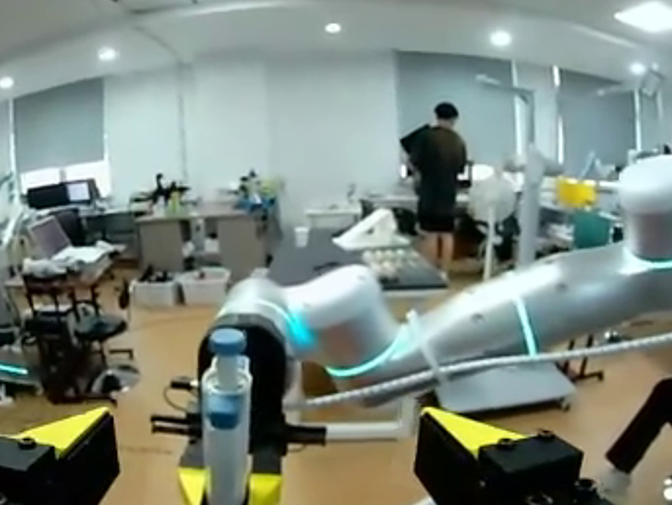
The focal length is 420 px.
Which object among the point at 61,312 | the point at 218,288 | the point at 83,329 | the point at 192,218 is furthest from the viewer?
the point at 192,218

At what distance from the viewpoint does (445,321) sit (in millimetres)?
445

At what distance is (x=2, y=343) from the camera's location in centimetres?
179.3

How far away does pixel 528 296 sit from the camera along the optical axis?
1.355 ft

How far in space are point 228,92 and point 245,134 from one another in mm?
548

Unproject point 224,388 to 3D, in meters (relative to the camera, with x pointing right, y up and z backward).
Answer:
(-0.054, -0.068, -0.193)

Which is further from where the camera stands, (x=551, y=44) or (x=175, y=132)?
(x=175, y=132)

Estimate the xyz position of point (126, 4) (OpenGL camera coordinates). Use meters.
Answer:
(-1.588, 2.043, -2.611)

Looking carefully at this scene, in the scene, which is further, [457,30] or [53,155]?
[53,155]

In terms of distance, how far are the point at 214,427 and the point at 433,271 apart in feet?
5.060

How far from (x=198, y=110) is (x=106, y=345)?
122.00 inches

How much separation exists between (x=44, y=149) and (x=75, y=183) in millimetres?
843

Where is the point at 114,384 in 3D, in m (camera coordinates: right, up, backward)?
(-1.242, -0.766, -2.050)

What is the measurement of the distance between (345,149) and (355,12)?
1.869m

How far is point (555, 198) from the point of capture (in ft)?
14.502

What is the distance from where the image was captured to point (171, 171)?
15.607 feet

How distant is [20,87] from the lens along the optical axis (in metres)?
3.817

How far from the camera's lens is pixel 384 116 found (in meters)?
4.904

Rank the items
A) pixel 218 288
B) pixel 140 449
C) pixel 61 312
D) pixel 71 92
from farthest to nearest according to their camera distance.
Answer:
pixel 71 92
pixel 218 288
pixel 61 312
pixel 140 449

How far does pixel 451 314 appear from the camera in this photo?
0.448 metres

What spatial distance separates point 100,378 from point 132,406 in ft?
1.102

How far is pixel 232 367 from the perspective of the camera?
194 mm

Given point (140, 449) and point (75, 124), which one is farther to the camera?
point (75, 124)
